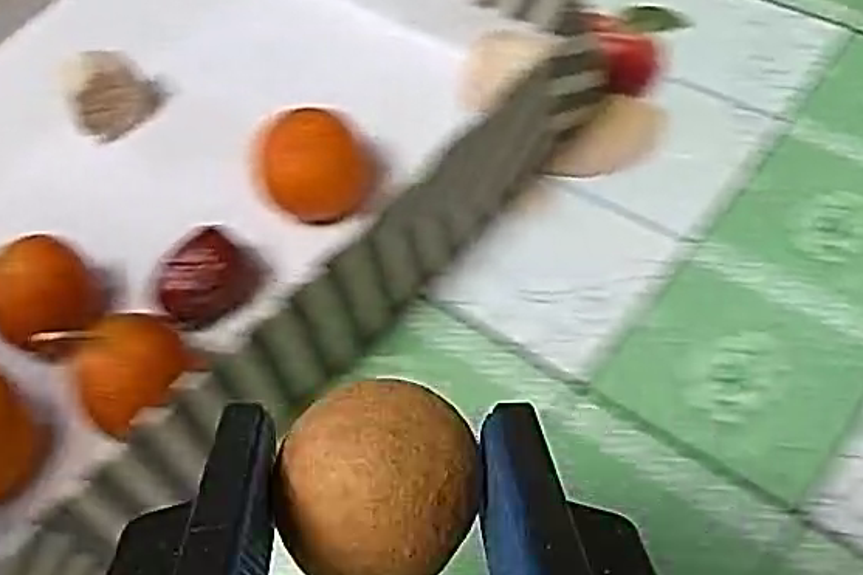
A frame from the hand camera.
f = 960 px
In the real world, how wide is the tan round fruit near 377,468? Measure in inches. I'd put it at 1.0 in.
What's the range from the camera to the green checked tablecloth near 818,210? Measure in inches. It's about 8.5 in away.
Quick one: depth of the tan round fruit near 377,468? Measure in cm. Approximately 10.5 cm.
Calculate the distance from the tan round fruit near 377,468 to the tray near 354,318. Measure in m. It comes to 0.114 m.
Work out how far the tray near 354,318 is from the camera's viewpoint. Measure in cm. The tray near 354,318 sits about 21.9 cm away.
